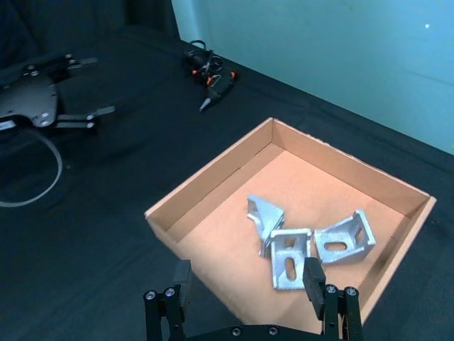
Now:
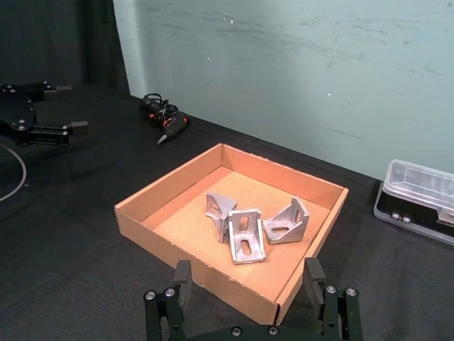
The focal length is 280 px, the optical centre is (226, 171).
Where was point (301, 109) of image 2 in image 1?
[384, 46]
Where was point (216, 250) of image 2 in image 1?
[256, 267]
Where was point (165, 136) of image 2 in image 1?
[209, 99]
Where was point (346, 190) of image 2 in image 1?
[433, 200]
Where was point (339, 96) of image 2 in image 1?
[445, 29]
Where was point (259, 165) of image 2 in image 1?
[317, 150]
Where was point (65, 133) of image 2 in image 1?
[90, 124]
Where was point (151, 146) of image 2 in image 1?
[194, 111]
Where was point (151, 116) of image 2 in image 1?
[194, 72]
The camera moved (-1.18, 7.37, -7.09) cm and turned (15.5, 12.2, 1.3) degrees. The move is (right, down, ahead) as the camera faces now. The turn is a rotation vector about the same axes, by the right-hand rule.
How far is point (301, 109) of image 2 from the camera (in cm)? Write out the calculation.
Match in image 1: (384, 46)
Lens distortion: small
Corrected for the turn = (384, 46) rotated by (-15.5, -12.2, -1.3) degrees = (303, 133)
Shift in y = 133 − 109 = 24 px
Pixels from centre = 133 − 171 = -38 px
Depth = (focal length × move down − pixels from centre × move ahead) ÷ shift = (280 × 7.37 − (-38) × (-7.09)) ÷ 24 = (2063.6 − 269.42) ÷ 24 = 1794.18 ÷ 24 = 74.8 cm
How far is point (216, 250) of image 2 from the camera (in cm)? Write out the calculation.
Match in image 1: (256, 267)
Lens distortion: small
Corrected for the turn = (256, 267) rotated by (-15.5, -12.2, -1.3) degrees = (199, 363)
Shift in y = 363 − 250 = 113 px
Pixels from centre = 363 − 171 = 192 px
Depth = (focal length × move down − pixels from centre × move ahead) ÷ shift = (280 × 7.37 − 192 × (-7.09)) ÷ 113 = (2063.6 − (-1361.28)) ÷ 113 = 3424.88 ÷ 113 = 30.3 cm
